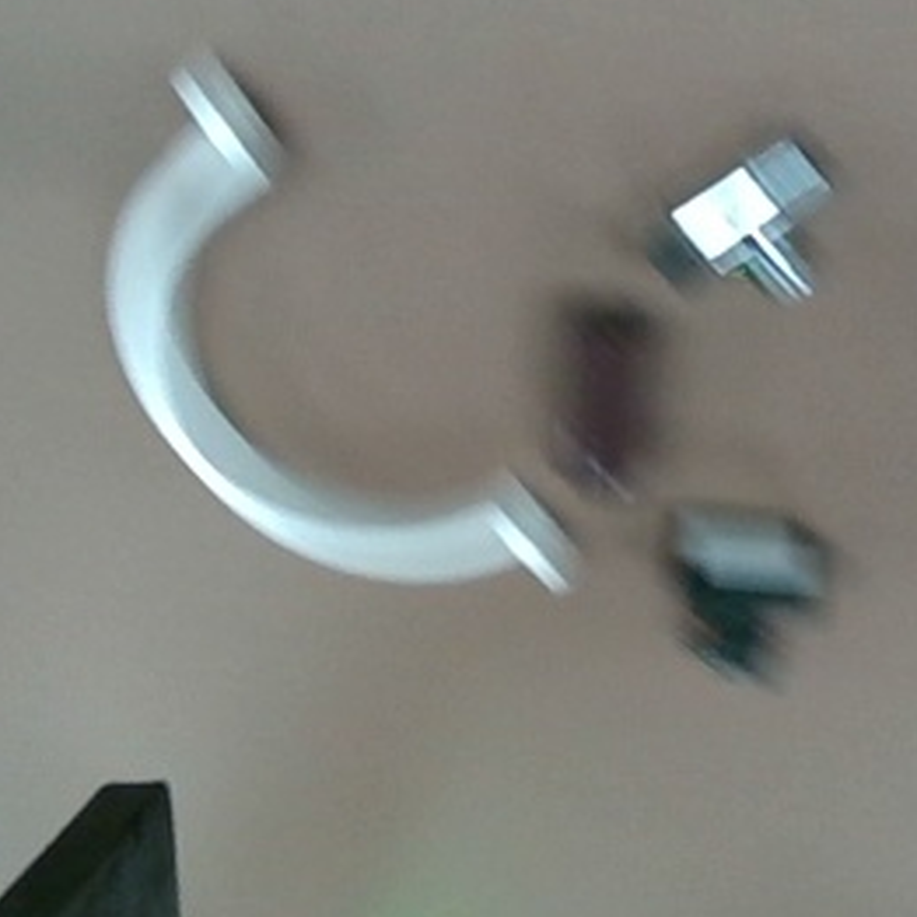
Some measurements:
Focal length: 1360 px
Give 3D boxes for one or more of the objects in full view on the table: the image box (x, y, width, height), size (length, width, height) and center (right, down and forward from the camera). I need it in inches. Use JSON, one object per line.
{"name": "white curved handle", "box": [105, 52, 469, 540], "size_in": [8.3, 3.9, 0.8], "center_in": [-2.1, -1.0, 18.8]}
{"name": "silver metal connector", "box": [654, 136, 179, 165], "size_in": [2.2, 2.0, 0.7], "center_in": [3.5, -3.0, 16.4]}
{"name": "black plastic part", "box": [553, 301, 109, 199], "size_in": [2.6, 1.4, 0.7], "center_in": [2.0, -0.9, 18.0]}

